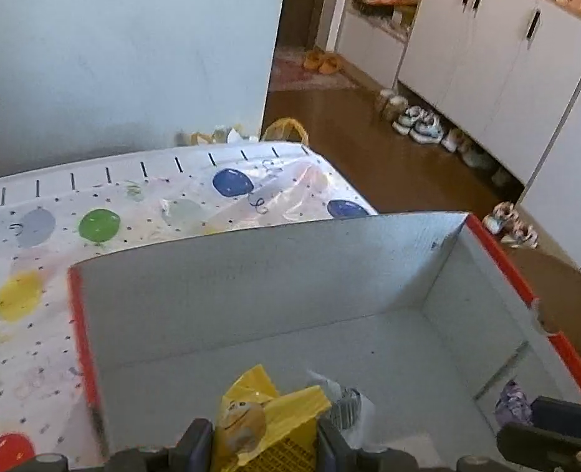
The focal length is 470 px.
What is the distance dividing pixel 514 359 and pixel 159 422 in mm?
244

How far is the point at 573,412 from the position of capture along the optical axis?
17.6 cm

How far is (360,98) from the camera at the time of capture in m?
2.54

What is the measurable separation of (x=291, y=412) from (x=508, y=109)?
2017 millimetres

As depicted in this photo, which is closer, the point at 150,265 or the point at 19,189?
the point at 150,265

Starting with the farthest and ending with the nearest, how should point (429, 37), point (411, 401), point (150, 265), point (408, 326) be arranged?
point (429, 37), point (408, 326), point (411, 401), point (150, 265)

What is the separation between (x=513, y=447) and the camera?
168mm

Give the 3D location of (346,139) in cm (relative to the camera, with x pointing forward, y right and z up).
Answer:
(214.2, 26.0, 45.6)

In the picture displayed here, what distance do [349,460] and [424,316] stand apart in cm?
29.9

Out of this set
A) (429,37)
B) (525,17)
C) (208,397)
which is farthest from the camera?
(429,37)

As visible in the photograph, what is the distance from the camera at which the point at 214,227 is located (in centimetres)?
41.7

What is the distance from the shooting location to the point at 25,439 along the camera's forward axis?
241 millimetres

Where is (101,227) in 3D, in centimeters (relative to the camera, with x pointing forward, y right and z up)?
(39.4, -16.8, 1.2)

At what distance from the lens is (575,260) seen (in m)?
1.62

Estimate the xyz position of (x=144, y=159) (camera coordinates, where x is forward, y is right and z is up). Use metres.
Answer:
(0.481, -0.155, 0.086)

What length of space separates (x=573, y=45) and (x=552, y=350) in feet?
5.66

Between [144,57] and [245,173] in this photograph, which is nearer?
[245,173]

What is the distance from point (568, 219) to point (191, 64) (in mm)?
1489

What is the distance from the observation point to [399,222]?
0.31m

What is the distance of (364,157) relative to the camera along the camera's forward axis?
2.05 metres

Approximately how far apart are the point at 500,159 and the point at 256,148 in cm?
170.2

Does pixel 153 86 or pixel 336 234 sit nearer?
pixel 336 234

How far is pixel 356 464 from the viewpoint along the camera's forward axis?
9.7cm
